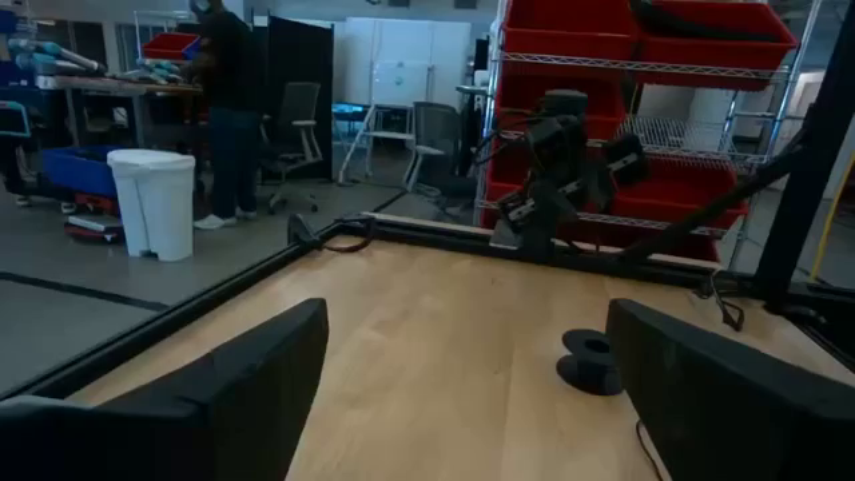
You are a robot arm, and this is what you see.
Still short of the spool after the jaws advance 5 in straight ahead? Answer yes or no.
yes

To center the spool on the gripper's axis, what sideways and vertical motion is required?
right 5.4 in, then down 7.8 in

